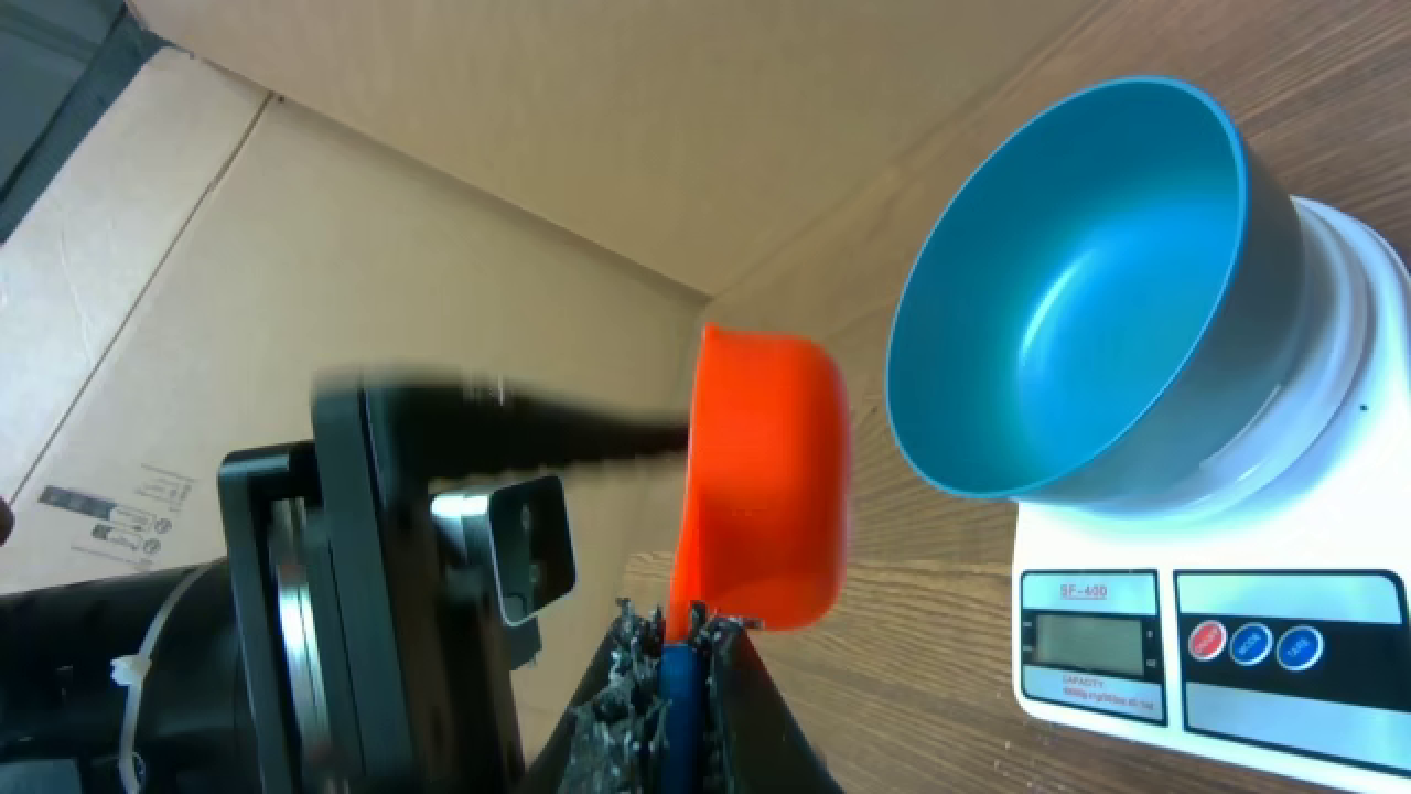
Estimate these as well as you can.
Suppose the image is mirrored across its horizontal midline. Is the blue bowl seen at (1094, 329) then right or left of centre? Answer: Right.
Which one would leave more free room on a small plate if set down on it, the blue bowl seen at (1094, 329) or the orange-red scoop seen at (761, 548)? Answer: The orange-red scoop.
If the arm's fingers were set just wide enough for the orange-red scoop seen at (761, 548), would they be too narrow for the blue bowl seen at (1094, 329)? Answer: Yes.
